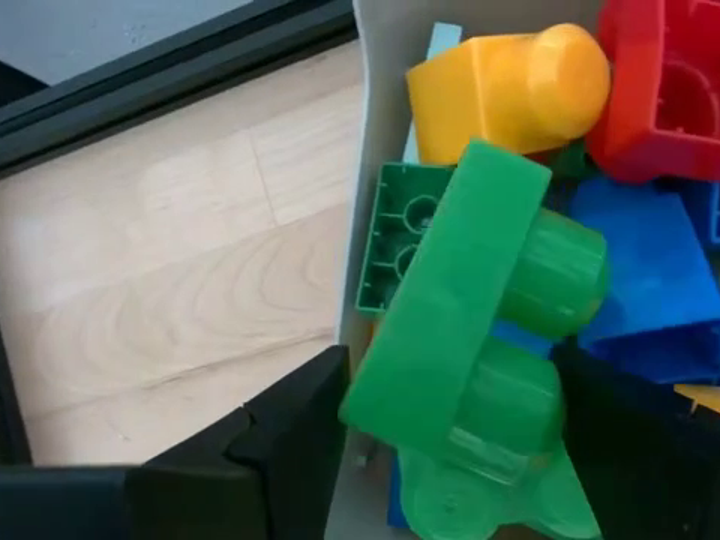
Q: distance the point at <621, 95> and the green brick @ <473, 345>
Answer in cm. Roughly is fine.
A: 7 cm
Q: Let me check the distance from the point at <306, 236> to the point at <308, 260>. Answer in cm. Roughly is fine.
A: 1 cm
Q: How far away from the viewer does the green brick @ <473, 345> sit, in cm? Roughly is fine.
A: 8 cm
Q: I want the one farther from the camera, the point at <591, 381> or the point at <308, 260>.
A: the point at <308, 260>
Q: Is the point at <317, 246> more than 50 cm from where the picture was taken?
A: no
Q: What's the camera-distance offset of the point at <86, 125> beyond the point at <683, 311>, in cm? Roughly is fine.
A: 12 cm
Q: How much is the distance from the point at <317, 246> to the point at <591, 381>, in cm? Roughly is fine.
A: 14 cm
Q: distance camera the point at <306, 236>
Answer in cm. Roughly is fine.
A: 21 cm
